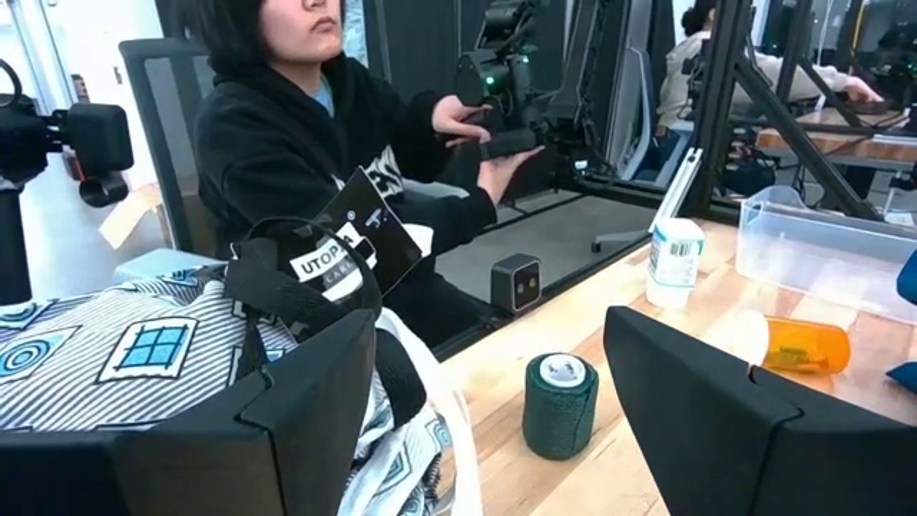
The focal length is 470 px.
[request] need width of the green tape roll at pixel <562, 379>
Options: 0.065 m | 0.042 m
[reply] 0.042 m
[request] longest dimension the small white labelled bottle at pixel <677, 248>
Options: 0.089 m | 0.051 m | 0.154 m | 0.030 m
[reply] 0.089 m
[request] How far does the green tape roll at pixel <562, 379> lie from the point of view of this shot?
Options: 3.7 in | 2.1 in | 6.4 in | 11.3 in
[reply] 11.3 in
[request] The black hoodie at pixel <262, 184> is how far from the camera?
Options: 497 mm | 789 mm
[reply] 497 mm
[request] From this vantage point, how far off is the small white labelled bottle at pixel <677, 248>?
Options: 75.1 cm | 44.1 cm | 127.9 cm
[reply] 44.1 cm
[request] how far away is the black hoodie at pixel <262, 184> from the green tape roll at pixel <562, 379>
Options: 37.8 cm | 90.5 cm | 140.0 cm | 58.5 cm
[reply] 37.8 cm
